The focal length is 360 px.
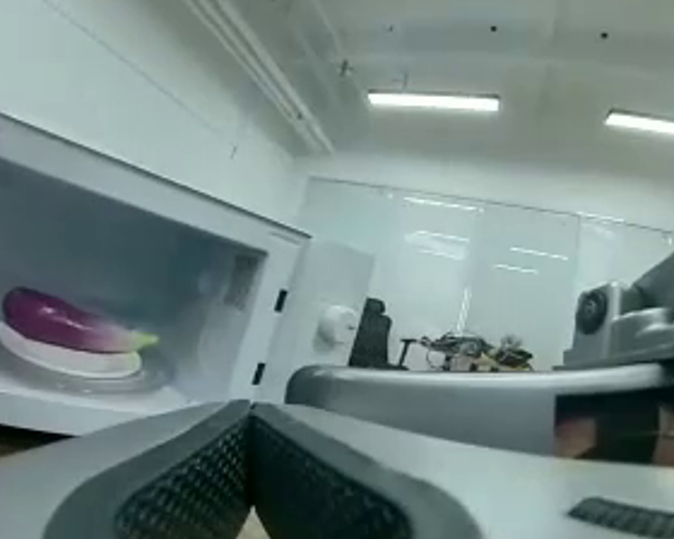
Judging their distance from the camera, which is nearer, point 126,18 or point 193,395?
point 193,395

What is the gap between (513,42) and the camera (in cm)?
303.2

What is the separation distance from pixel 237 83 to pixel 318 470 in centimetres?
371.4

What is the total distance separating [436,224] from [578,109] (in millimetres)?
2145

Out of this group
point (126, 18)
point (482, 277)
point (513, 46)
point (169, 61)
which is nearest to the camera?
point (126, 18)

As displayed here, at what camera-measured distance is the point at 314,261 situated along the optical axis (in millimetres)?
368

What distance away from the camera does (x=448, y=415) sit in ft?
0.293

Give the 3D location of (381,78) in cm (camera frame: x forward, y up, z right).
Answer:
(388.2, 217.9, 58.1)

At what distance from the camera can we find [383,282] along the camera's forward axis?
4.057 metres

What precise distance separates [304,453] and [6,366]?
12.37 inches

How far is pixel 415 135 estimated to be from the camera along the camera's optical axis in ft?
13.896

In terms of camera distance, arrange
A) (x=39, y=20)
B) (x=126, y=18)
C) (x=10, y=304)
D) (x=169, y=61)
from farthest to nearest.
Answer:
(x=169, y=61) → (x=126, y=18) → (x=39, y=20) → (x=10, y=304)

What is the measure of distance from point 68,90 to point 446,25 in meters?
3.393

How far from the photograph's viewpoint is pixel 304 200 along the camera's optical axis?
4.475 meters

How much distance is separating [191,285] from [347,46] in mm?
4037

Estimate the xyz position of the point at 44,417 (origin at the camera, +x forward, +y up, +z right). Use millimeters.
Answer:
(231, -132, -229)

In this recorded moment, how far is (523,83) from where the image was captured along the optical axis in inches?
136.96

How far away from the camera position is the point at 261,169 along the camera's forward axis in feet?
12.567

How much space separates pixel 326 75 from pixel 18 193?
4.054m

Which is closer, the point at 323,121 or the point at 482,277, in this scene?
the point at 482,277

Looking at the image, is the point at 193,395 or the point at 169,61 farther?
the point at 169,61

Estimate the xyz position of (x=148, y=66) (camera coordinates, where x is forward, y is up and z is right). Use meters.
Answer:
(2.184, 1.513, -1.369)

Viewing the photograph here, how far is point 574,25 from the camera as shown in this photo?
2.721 m
